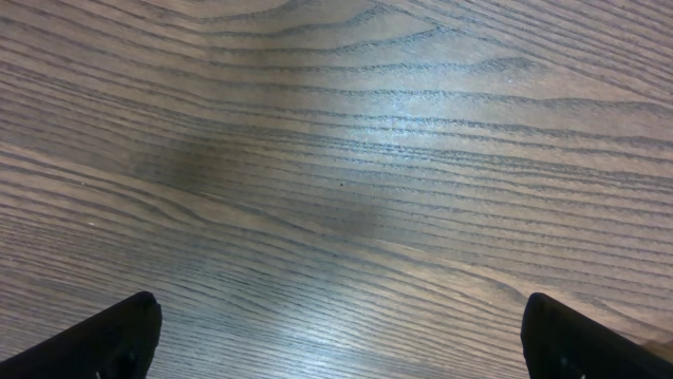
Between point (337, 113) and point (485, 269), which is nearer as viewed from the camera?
point (337, 113)

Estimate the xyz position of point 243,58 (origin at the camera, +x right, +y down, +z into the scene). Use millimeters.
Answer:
(-48, -67, 176)

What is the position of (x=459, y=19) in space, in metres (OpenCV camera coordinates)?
(0.064, -0.089, 0.178)

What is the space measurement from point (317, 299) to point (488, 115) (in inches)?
5.66

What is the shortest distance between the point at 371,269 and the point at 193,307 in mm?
107

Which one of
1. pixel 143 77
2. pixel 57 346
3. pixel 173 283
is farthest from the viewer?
pixel 173 283

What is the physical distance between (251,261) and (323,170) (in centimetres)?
6.7

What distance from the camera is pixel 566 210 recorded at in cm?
20.2

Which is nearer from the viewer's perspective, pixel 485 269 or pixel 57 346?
pixel 57 346

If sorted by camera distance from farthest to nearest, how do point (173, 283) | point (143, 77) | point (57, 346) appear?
point (173, 283)
point (143, 77)
point (57, 346)

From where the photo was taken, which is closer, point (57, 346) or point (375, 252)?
point (57, 346)

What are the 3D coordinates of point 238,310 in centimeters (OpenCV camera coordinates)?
(-5.8, 7.2, 20.3)

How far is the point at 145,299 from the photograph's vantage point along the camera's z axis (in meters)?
0.088

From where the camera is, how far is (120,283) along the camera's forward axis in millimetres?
196

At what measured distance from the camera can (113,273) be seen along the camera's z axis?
0.195 meters

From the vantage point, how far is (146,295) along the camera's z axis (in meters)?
0.090

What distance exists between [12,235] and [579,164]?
12.67 inches

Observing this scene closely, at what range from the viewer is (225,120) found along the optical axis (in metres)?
0.181

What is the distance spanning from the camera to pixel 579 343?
72 millimetres

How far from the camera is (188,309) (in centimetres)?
20.2

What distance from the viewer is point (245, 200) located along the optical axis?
190mm

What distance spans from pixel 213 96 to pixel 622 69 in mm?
223

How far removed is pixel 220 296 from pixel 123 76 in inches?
5.11
